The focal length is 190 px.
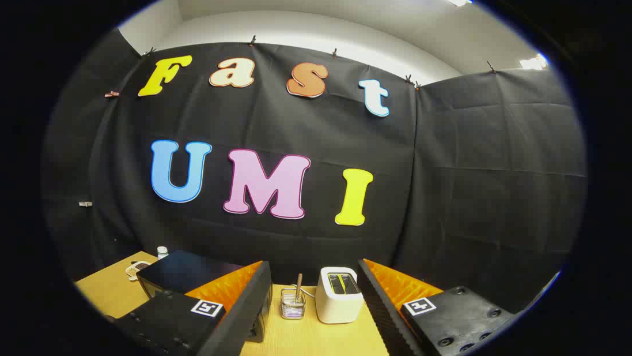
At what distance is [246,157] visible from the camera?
0.764 m

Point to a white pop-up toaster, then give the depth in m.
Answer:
(339, 293), 0.421 m

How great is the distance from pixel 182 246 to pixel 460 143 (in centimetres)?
145.4

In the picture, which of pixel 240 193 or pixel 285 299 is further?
pixel 240 193

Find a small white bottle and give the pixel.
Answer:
(162, 251)

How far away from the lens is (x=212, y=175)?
28.76 inches

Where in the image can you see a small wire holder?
[292, 304]

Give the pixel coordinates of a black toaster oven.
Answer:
[184, 271]

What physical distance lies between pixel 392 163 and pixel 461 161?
1.217ft

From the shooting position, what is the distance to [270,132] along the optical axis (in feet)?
2.595

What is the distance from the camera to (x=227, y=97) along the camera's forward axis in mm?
746

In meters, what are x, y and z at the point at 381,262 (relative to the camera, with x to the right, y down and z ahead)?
(0.360, 0.531, 0.903)

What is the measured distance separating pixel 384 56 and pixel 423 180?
998 mm

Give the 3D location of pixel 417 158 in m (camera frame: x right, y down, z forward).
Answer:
(0.570, -0.131, 0.953)

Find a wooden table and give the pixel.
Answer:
[311,343]

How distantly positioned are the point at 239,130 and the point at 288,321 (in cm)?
86.7

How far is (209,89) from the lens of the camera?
722 mm

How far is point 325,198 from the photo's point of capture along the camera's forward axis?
33.01 inches

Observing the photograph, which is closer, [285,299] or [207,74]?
[285,299]

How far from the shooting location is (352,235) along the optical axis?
86.2 centimetres

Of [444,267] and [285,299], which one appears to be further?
[444,267]

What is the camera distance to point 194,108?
2.317ft
